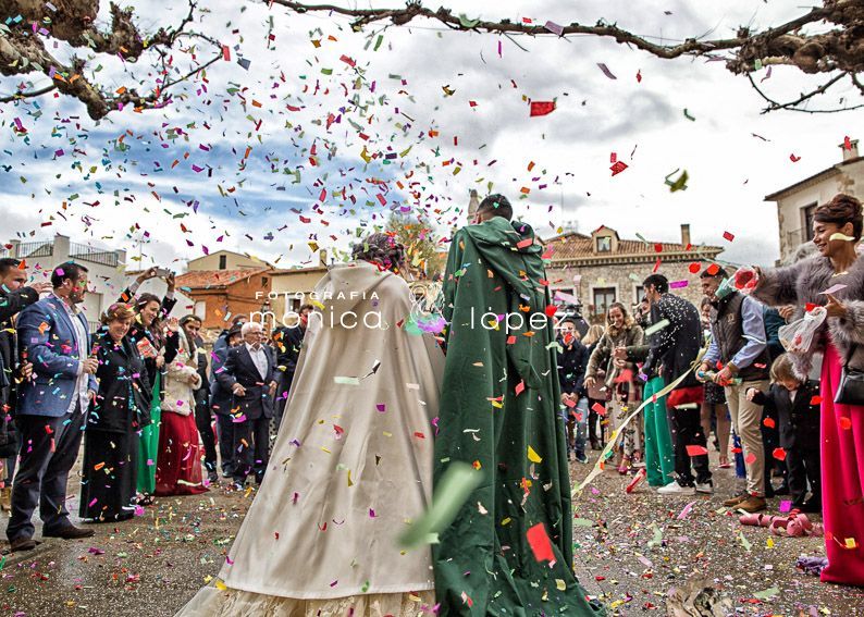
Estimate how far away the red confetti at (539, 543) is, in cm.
344.3
